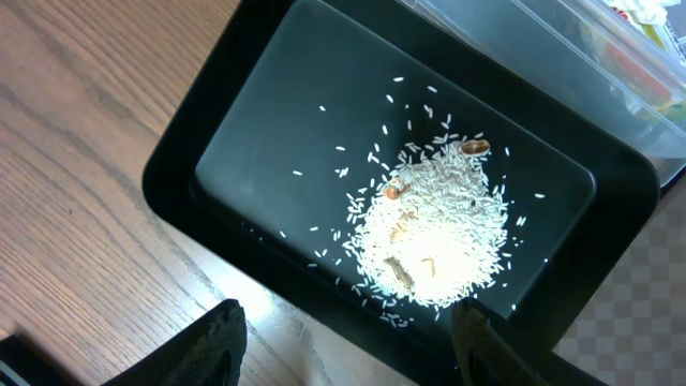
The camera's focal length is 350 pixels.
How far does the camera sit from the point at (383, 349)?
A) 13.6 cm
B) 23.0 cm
B
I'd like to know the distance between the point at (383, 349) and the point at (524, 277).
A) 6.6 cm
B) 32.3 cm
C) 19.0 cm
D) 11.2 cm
D
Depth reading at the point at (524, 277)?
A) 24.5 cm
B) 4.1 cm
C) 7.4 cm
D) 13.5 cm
A
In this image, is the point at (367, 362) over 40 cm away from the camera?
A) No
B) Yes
A
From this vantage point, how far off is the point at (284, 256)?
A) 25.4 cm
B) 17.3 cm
A
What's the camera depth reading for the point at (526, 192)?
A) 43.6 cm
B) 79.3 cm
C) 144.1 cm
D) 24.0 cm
D
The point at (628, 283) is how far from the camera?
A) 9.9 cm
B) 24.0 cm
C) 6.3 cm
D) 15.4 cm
B
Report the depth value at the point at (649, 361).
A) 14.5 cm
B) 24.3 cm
B
